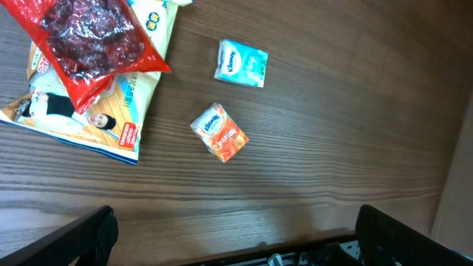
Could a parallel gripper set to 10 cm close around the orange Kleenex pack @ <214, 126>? yes
